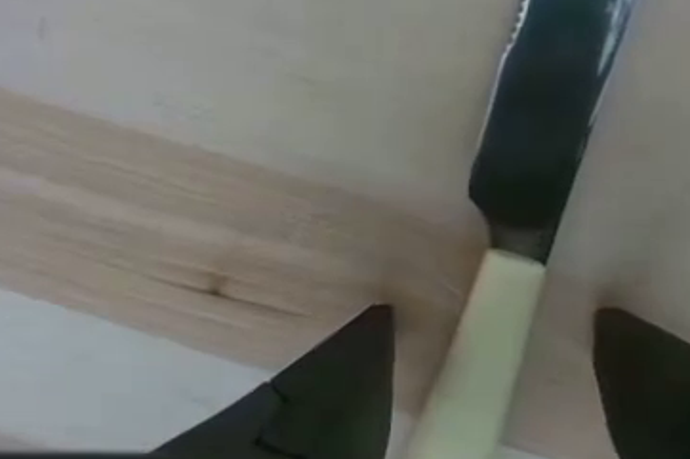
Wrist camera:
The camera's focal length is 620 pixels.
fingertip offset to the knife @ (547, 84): Right by 0.5 cm, then up by 4.3 cm, then back by 0.7 cm
